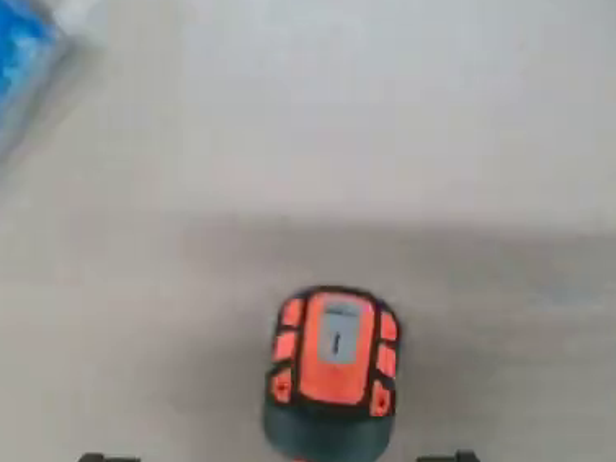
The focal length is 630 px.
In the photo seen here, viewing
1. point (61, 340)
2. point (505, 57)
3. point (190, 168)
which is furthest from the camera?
point (61, 340)

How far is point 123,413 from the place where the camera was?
41.2 cm

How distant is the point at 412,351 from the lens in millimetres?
390

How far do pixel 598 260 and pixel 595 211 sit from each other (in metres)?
0.03

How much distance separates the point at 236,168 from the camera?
37.7 centimetres

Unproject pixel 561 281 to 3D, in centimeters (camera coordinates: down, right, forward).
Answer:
(3.1, 15.2, 37.5)

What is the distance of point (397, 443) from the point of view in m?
0.40

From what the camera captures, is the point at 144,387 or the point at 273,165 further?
the point at 144,387

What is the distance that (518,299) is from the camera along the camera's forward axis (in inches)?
14.93

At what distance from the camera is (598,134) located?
1.176 ft

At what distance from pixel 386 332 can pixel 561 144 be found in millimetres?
147

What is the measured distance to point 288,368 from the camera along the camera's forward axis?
1.080 ft

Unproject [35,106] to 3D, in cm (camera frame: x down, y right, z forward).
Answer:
(-7.3, -16.0, 37.7)

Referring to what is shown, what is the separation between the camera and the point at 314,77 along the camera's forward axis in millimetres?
364

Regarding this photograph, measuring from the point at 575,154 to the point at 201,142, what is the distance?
0.22 meters

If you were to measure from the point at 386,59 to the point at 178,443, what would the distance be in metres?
0.28

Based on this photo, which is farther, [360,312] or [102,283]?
[102,283]
